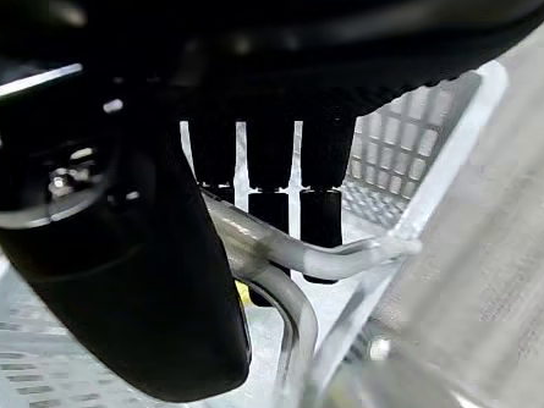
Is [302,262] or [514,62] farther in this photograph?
[514,62]

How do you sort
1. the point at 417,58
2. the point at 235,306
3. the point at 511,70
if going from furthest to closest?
the point at 511,70 → the point at 235,306 → the point at 417,58

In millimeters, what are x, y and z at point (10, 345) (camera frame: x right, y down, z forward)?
(-243, 131, 315)

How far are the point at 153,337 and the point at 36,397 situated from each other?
12.35 inches

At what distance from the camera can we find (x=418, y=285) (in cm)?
57.6

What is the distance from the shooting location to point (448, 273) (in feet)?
1.885

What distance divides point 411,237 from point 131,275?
0.210m

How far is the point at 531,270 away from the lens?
0.556m

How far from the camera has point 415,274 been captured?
1.912 feet

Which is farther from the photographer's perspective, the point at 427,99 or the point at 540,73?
the point at 540,73

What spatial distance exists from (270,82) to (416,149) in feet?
1.004

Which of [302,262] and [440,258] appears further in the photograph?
[440,258]

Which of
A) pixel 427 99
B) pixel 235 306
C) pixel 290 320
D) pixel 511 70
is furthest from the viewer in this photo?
pixel 511 70

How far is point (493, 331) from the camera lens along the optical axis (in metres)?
0.534

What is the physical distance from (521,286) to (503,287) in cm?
2.3

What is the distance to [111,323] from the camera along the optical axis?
0.065 metres

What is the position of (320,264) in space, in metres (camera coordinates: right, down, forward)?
(0.014, 0.017, 0.104)

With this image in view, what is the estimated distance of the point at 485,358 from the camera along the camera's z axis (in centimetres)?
52.2

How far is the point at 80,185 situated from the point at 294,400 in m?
0.130

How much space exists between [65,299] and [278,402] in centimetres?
13.6

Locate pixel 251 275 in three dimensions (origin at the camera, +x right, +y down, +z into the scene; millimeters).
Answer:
(-6, 20, 98)

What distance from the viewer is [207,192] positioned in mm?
107

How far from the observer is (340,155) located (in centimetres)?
12.3
